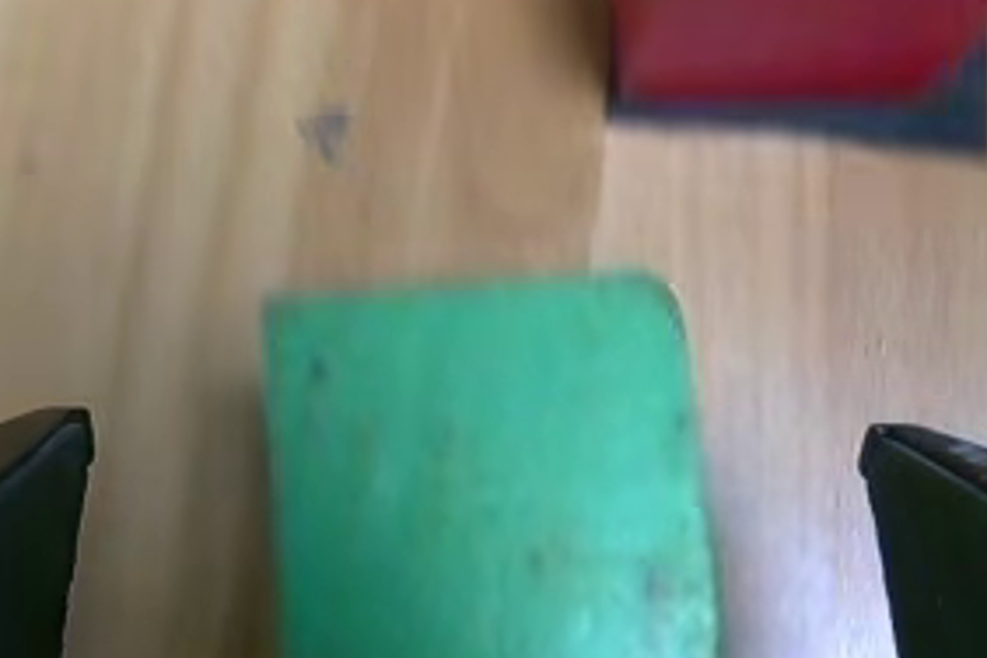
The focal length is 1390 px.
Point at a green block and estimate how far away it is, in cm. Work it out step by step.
Position in the image: (491, 488)
Endpoints: (271, 511), (704, 481)
Apparent size = √((704 − 271)² + (511 − 481)²) = 434 px
Real size ≈ 3.7 cm
Distance from the camera = focal length × real size ÷ apparent size = 1390 × 3.7 ÷ 434 = 11.9 cm
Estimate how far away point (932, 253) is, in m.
0.16
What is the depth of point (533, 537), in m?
0.12
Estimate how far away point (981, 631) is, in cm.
10.1
